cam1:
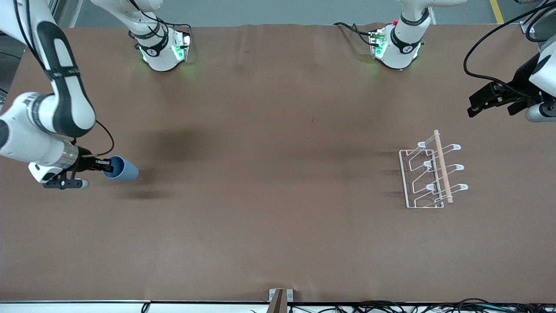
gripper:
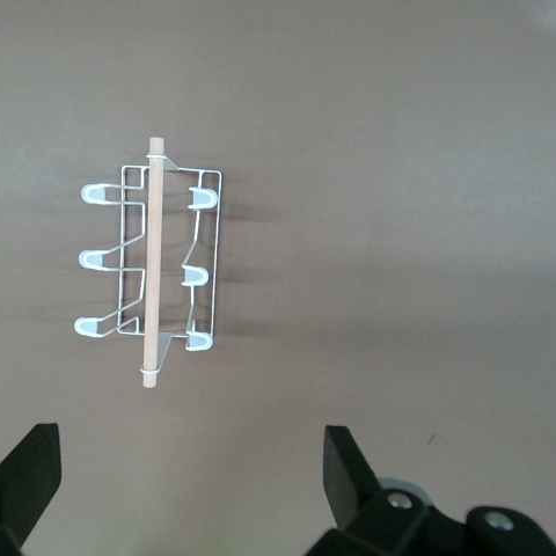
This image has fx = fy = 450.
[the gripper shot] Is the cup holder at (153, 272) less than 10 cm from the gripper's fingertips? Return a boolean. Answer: false
